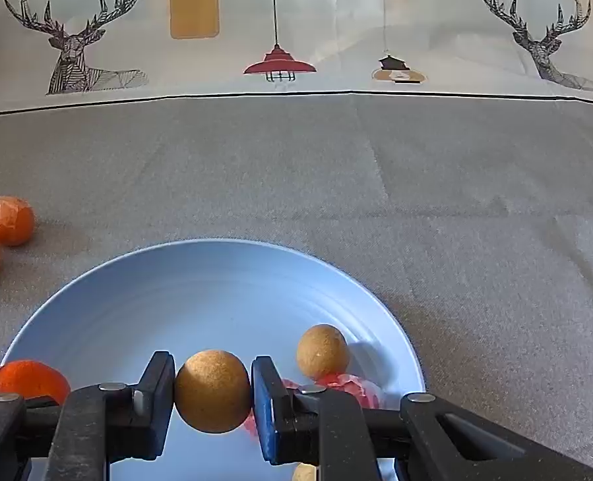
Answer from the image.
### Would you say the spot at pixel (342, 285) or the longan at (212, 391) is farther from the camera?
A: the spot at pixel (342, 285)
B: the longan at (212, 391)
A

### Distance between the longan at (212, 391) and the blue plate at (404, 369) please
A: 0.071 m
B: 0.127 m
B

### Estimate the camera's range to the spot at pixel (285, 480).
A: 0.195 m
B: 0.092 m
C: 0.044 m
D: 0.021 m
A

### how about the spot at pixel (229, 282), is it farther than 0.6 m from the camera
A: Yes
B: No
B

